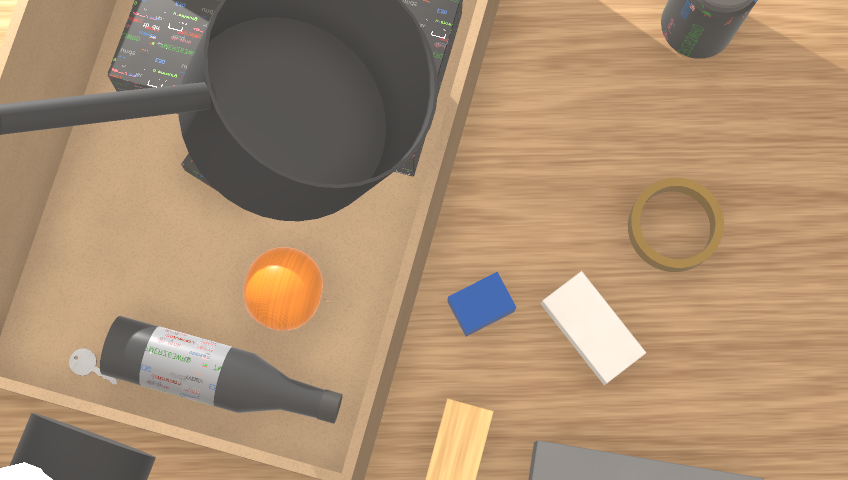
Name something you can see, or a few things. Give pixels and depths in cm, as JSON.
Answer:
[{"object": "pot", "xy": [284, 102], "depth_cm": 117.0}, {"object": "box", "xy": [593, 328], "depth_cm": 129.7}]

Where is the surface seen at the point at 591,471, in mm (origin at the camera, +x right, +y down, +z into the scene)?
(160, 221, 1247)

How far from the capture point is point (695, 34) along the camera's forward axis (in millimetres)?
1312

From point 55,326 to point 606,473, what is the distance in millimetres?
565

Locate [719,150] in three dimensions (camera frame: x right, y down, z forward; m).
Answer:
(0.307, -0.093, 1.358)

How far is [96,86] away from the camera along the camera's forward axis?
136.6 cm

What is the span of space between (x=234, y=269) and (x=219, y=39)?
26.6 centimetres

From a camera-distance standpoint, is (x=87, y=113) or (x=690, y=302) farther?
(x=690, y=302)

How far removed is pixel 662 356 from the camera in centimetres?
131.4

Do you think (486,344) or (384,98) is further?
(486,344)

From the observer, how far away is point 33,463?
0.952m

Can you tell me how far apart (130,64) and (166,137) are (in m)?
0.145

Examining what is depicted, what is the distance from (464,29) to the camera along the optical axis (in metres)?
1.380

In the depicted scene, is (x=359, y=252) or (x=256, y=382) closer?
(x=256, y=382)

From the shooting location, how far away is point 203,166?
43.86 inches

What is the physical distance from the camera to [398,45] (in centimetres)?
114.9

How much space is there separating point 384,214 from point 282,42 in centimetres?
23.5

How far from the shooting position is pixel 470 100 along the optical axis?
1.343 meters
